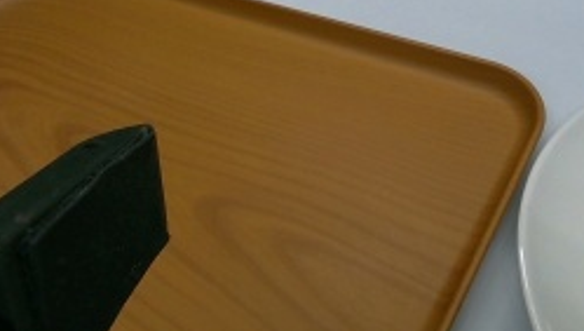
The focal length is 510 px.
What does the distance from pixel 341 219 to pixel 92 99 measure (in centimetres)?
16.0

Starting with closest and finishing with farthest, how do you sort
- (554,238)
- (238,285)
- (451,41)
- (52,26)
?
(554,238) → (238,285) → (451,41) → (52,26)

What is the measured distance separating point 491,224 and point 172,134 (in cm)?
15.6

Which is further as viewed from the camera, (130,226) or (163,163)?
(163,163)

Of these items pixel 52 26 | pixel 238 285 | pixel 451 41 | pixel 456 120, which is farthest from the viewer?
pixel 52 26

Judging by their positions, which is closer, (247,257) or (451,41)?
(247,257)

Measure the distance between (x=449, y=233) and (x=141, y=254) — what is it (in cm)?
13.4

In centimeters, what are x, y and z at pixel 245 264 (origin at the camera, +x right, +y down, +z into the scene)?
(-1.7, 3.7, 20.1)

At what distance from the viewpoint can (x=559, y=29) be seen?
25.8 cm

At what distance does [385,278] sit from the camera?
0.605 feet

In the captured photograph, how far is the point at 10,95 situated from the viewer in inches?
11.91

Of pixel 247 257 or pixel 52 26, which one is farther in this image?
pixel 52 26

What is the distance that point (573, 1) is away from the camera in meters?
0.272

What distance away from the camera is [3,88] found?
30.8 cm

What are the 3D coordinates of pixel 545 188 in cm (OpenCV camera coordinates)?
(9.3, 0.9, 17.7)

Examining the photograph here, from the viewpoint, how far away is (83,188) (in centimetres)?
7.2

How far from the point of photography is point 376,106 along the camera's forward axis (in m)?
0.242

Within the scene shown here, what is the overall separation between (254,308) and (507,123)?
13.2 cm

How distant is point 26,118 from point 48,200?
0.796 ft

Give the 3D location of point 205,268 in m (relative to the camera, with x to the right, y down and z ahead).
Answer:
(-0.032, 0.039, 0.204)

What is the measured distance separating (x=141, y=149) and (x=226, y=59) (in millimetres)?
213

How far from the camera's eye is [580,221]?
0.570ft

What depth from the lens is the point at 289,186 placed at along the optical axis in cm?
22.1
